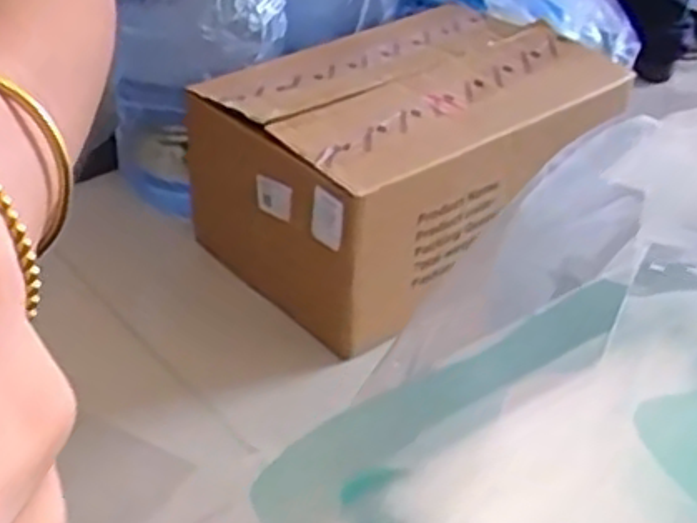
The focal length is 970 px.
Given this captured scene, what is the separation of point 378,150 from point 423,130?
64 mm

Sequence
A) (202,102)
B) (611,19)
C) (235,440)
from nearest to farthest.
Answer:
(235,440) → (202,102) → (611,19)

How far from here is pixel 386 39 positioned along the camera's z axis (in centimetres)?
139.5

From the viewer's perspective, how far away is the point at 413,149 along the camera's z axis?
4.024 feet

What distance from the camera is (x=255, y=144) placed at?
1.237m

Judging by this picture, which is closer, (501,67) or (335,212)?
(335,212)

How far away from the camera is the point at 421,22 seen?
154.3 cm

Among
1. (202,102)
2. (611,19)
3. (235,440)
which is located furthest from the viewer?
(611,19)

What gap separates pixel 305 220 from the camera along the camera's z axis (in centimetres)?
120.9

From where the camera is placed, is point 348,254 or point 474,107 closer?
point 348,254

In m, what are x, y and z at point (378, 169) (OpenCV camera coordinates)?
(0.037, -0.115, 1.212)

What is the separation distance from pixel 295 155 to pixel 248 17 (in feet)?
0.809

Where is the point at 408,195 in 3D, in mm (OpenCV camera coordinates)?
(75, -82, 1219)

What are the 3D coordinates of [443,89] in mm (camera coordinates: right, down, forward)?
(129, -235, 1333)

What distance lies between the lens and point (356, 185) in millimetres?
1192

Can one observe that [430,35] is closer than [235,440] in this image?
No

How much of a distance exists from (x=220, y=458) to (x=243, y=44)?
0.560 meters

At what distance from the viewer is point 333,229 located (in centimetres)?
116.3

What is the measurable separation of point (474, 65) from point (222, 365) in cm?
56.3

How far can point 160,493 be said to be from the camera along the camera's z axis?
3.864 ft

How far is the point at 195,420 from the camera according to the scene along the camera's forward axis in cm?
116.3

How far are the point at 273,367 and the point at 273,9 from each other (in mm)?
505
